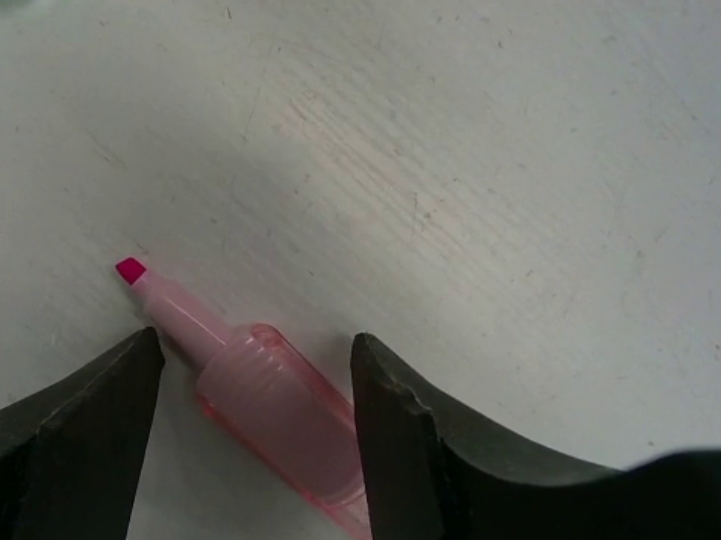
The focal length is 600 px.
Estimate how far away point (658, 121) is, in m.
0.147
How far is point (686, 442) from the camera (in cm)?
16.3
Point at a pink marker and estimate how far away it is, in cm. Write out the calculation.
Position in the image: (259, 389)
Endpoints: (225, 426), (299, 352)
Apparent span = √((299 − 225)² + (426 − 352)²) = 105 px
Actual span ≈ 2.7 cm
Depth = focal length × actual span ÷ apparent span = 600 × 2.7 ÷ 105 = 15.4 cm
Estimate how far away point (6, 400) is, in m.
0.151
